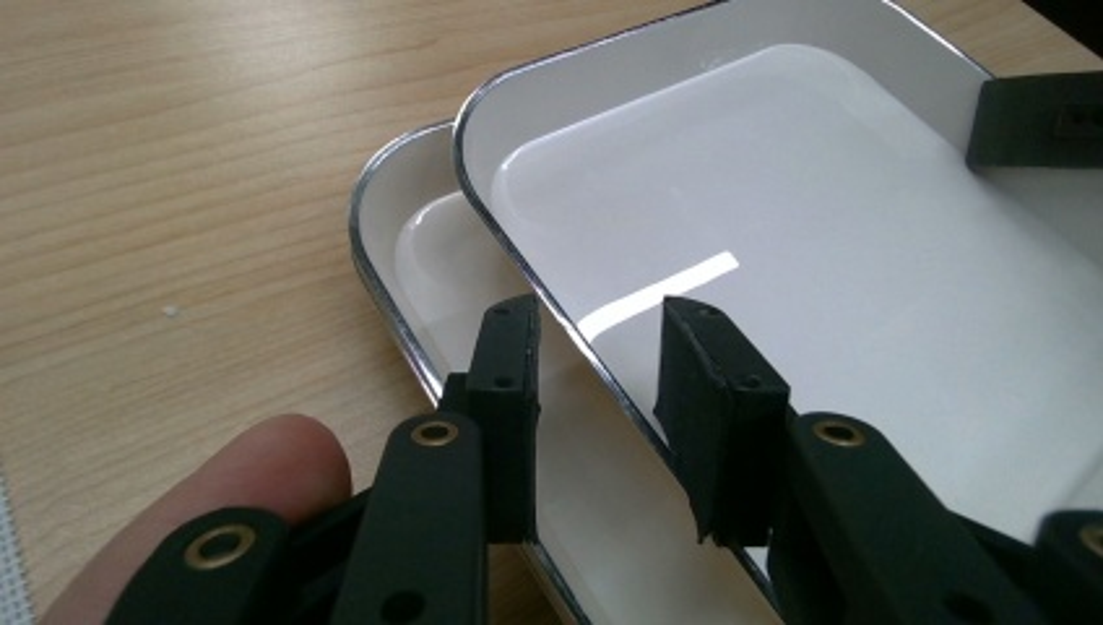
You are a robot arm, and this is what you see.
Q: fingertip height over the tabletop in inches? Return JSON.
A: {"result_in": 1.0}
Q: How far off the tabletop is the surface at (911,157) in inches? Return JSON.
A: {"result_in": 1.1}
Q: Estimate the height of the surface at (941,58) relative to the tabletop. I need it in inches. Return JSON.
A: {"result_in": 1.9}
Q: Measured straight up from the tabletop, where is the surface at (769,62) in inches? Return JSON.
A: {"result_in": 1.1}
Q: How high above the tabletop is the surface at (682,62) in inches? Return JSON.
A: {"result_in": 1.2}
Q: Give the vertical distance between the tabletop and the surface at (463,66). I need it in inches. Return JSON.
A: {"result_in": 0.0}
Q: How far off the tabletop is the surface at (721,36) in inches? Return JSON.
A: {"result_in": 1.4}
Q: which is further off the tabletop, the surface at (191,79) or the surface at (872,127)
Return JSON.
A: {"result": "surface at (872,127)"}
